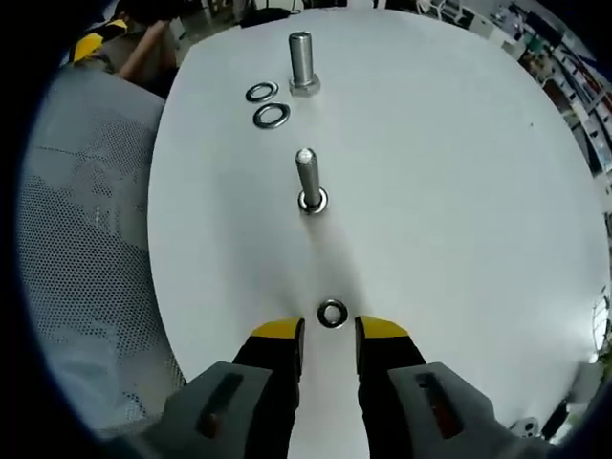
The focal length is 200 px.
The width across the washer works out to 2 cm.
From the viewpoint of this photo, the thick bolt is 14 cm away.
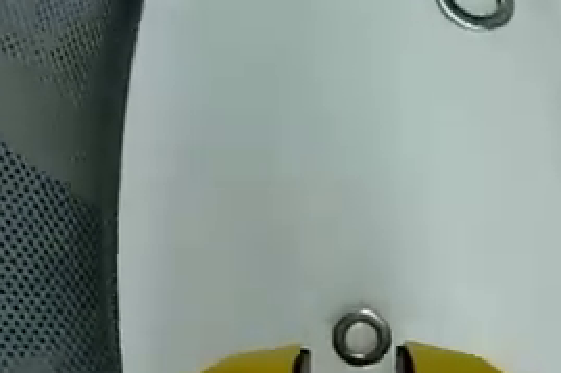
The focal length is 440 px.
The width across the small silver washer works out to 2 cm.
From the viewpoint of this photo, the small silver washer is 14 cm away.
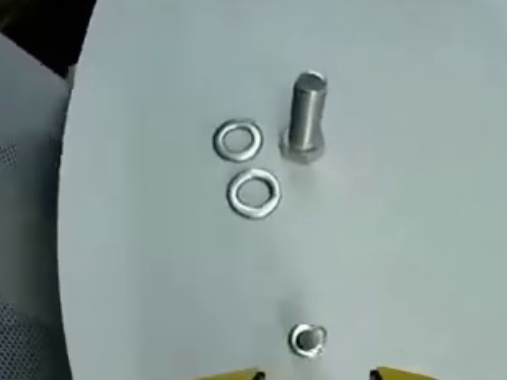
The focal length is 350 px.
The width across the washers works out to 4 cm.
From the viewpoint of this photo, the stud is 21 cm away.
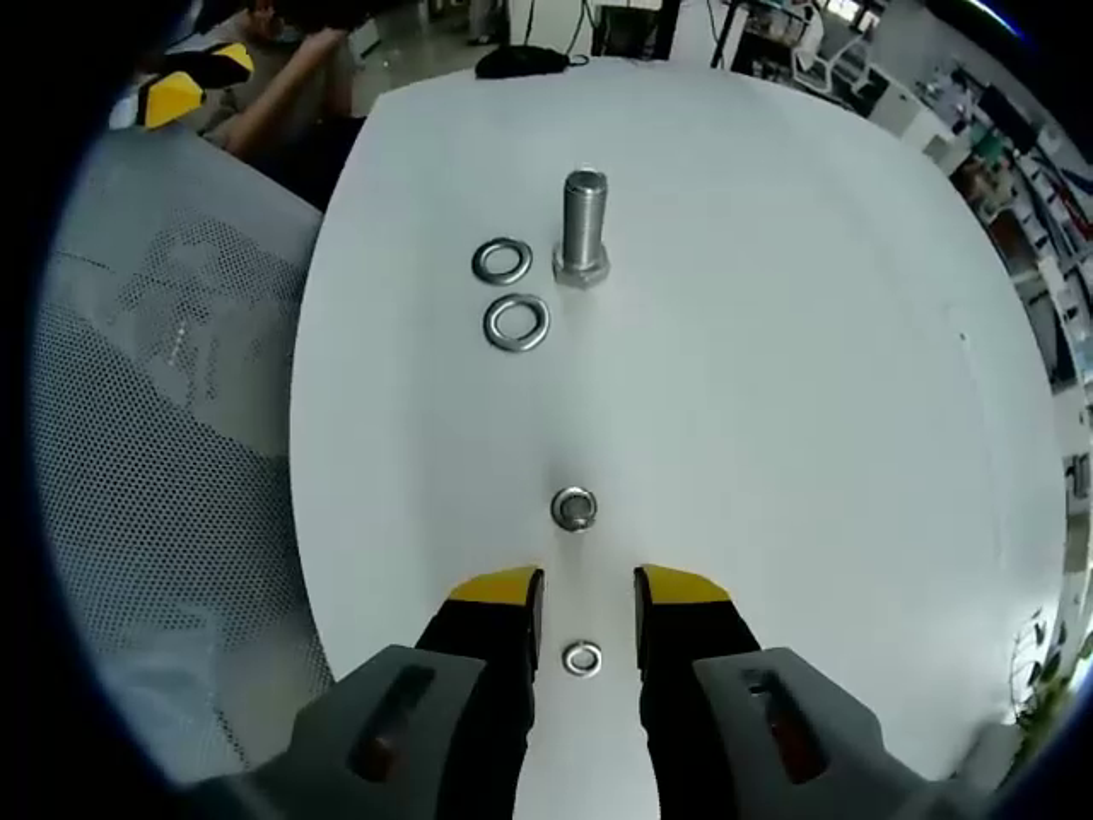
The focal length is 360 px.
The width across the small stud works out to 2 cm.
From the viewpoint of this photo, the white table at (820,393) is 19 cm away.
